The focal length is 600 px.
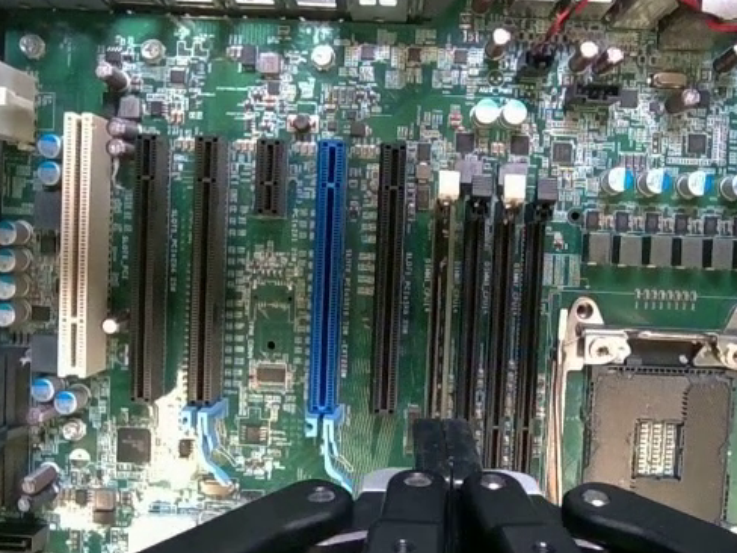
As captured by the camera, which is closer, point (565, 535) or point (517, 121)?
point (565, 535)

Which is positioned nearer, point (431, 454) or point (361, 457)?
point (431, 454)

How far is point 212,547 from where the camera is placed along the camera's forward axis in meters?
0.088

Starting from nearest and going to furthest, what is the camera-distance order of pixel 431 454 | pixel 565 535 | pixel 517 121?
1. pixel 565 535
2. pixel 431 454
3. pixel 517 121

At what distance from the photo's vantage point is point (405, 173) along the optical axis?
0.657 feet

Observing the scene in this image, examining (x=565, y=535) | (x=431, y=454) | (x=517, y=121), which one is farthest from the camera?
(x=517, y=121)

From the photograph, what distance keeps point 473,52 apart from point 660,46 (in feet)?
0.208

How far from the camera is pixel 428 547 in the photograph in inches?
3.39

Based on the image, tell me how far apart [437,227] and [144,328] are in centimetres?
10.3

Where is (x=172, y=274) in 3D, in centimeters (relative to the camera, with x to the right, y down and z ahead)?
(-6.7, -0.1, 20.5)

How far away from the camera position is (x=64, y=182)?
0.626ft

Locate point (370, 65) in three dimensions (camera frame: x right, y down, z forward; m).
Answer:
(0.001, -0.072, 0.201)

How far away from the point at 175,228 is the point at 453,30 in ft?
0.380

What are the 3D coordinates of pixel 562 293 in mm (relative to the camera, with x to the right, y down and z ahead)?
(66, 6, 201)

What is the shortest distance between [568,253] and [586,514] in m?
0.117

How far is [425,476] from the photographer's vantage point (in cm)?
11.6

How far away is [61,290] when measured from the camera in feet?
0.631

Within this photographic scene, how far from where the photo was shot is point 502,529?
9.2cm

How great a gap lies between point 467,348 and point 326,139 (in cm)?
8.4

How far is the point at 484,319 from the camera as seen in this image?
20.1cm

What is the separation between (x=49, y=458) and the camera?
212 millimetres

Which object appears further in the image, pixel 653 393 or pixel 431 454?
pixel 653 393

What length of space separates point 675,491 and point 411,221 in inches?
5.16
